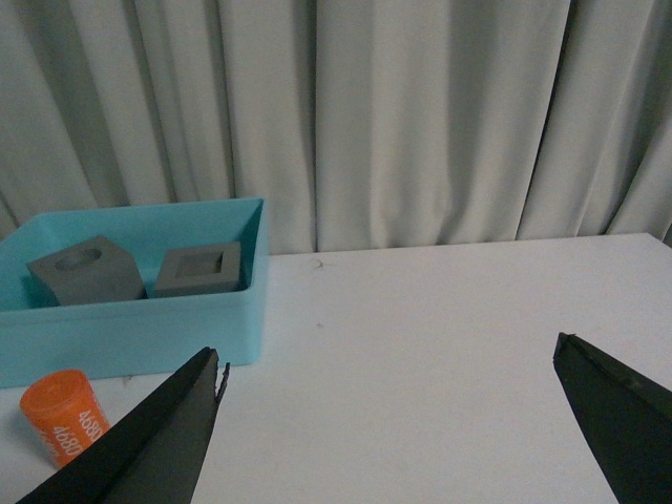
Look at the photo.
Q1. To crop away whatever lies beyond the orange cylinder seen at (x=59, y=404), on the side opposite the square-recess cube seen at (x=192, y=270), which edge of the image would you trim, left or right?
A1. left

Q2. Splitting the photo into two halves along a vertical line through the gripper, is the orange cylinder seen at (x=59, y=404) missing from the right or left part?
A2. right

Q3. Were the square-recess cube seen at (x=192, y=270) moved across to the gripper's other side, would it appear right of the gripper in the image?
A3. yes

